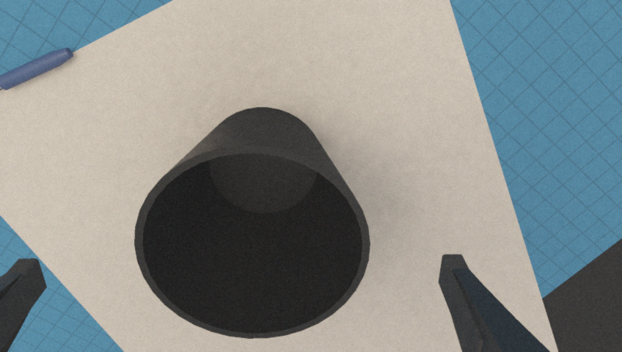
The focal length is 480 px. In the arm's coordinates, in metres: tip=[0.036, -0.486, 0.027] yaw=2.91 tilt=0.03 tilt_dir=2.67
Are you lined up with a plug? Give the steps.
Plug: at (34, 68)
Going straight down, the gripper lands at: (262, 125)
Error right in the picture ≈ -0.101 m
Error up in the picture ≈ 0.020 m
Picture right, in the arm's axes = (cos(yaw), sin(yaw)) = (cos(2.91), sin(2.91)) = (-0.973, 0.230)
Picture up, in the arm's axes = (-sin(yaw), cos(yaw)) = (-0.230, -0.973)
Move = error right · picture right + error up · picture up = -0.101 · (-0.973, 0.230) + 0.020 · (-0.230, -0.973) = (0.094, -0.043) m
Goal = tip + move = (0.036, -0.486) + (0.094, -0.043) = (0.130, -0.529) m
Distance to move = √(0.094² + (-0.043)²) = 0.103 m
Lined up (within 0.02 m)? 0.103 ≥ 0.02, so no
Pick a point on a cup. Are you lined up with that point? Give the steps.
Cup: at (253, 230)
Going straight down, the gripper lands at: (262, 125)
Error right in the picture ≈ -0.007 m
Error up in the picture ≈ -0.060 m
Picture right, in the arm's axes = (cos(yaw), sin(yaw)) = (cos(2.91), sin(2.91)) = (-0.973, 0.230)
Picture up, in the arm's axes = (-sin(yaw), cos(yaw)) = (-0.230, -0.973)
Move = error right · picture right + error up · picture up = -0.007 · (-0.973, 0.230) + (-0.060) · (-0.230, -0.973) = (0.021, 0.057) m
Goal = tip + move = (0.036, -0.486) + (0.021, 0.057) = (0.057, -0.429) m
Distance to move = √(0.021² + 0.057²) = 0.061 m
Lined up (within 0.02 m)? 0.061 ≥ 0.02, so no
